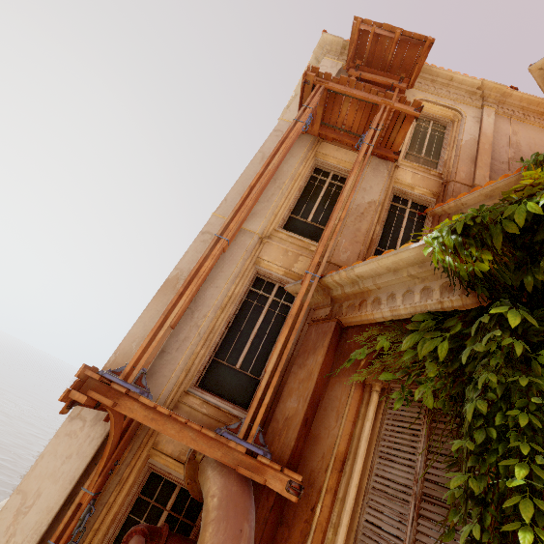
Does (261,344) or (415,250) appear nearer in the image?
(415,250)

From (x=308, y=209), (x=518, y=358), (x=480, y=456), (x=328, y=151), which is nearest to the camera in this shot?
(x=480, y=456)

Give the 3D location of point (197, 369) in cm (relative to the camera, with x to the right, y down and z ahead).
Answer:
(-132, 173, 556)

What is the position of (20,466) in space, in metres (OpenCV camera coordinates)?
(-38.74, 29.95, 49.18)

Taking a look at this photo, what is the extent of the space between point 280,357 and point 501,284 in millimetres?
3731

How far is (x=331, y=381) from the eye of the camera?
417 cm

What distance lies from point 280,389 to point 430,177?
685 centimetres

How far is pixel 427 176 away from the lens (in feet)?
27.0

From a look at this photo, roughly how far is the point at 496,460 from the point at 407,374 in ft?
4.01

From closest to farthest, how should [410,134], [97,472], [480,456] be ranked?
1. [480,456]
2. [97,472]
3. [410,134]

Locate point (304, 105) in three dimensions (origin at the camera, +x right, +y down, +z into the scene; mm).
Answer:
(717, -3607, 6645)

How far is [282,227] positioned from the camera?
7437mm

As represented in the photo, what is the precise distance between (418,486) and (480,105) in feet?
37.5

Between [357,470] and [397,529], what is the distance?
58 centimetres

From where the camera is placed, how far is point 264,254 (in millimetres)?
6722

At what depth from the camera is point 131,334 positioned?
17.8ft

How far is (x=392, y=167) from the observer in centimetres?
826

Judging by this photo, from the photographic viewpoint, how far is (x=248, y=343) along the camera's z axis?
6.00 meters

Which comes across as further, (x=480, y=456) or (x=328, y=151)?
(x=328, y=151)

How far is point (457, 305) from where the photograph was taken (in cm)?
315

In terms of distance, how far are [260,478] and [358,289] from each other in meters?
2.60

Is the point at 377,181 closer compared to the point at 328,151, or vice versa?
the point at 377,181

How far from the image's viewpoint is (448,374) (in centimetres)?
290
